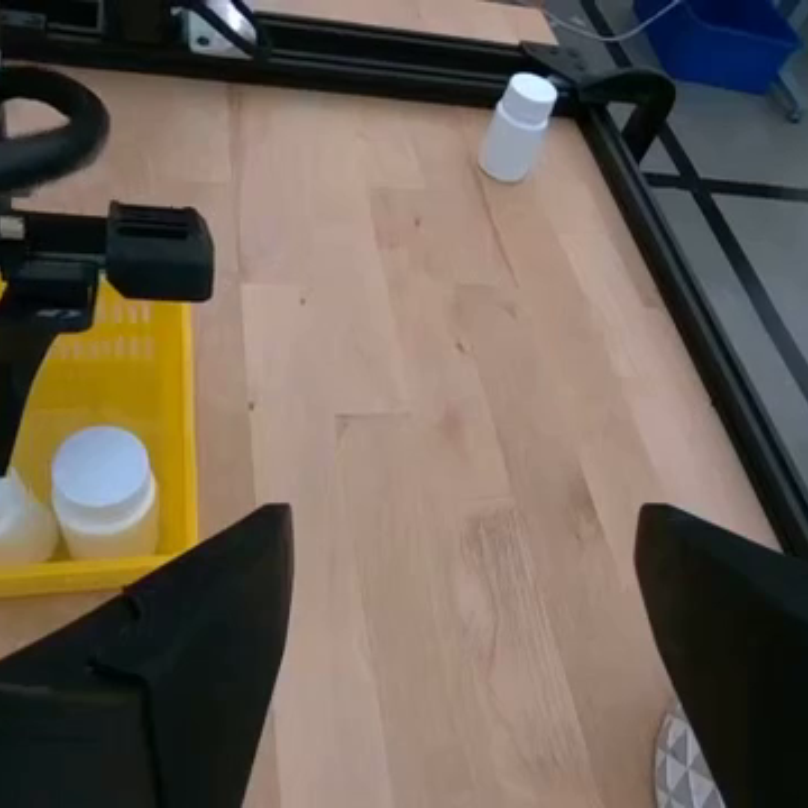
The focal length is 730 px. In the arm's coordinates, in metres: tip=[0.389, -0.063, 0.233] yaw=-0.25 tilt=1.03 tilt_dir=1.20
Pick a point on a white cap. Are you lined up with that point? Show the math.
White cap: pixel (102, 474)
Spot straight below the gripper: (296, 805)
Gap right in the image ≈ -0.091 m
Gap up in the image ≈ 0.098 m
Image right, in the arm's axes = (cos(yaw), sin(yaw)) = (cos(-0.25), sin(-0.25)) = (0.969, -0.247)
Image up, in the arm's axes = (-sin(yaw), cos(yaw)) = (0.247, 0.969)
Move = gap right * image right + gap up * image up = -0.091 * (0.969, -0.247) + 0.098 * (0.247, 0.969) = (-0.064, 0.117) m
New position = tip + move = (0.389, -0.063) + (-0.064, 0.117) = (0.325, 0.054) m
Distance to move = sqrt((-0.064)^2 + 0.117^2) = 0.133 m
Lined up (within 0.02 m)? 0.133 >= 0.02, so no
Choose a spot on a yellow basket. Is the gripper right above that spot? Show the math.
Yellow basket: pixel (115, 373)
Spot straight below the gripper: (296, 805)
Gap right in the image ≈ -0.114 m
Gap up in the image ≈ 0.197 m
Image right, in the arm's axes = (cos(yaw), sin(yaw)) = (cos(-0.25), sin(-0.25)) = (0.969, -0.247)
Image up, in the arm's axes = (-sin(yaw), cos(yaw)) = (0.247, 0.969)
Move = gap right * image right + gap up * image up = -0.114 * (0.969, -0.247) + 0.197 * (0.247, 0.969) = (-0.062, 0.219) m
New position = tip + move = (0.389, -0.063) + (-0.062, 0.219) = (0.327, 0.156) m
Distance to move = sqrt((-0.062)^2 + 0.219^2) = 0.228 m
Lined up (within 0.02 m)? 0.228 >= 0.02, so no
